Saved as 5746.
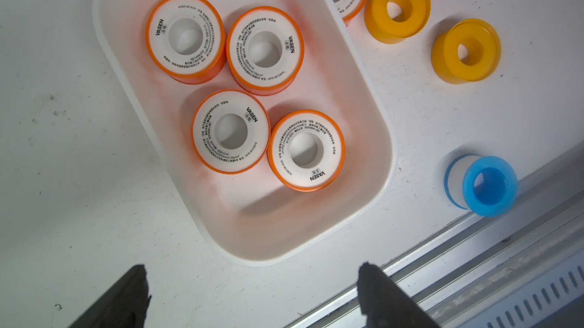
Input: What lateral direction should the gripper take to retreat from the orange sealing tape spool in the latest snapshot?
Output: right
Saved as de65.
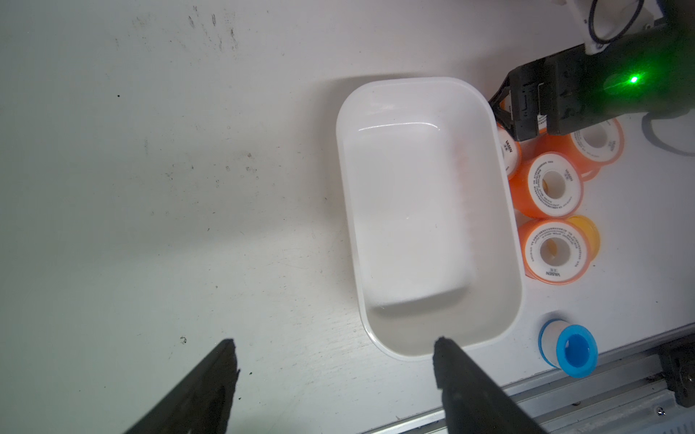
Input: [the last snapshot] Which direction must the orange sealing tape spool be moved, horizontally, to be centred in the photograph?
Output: left
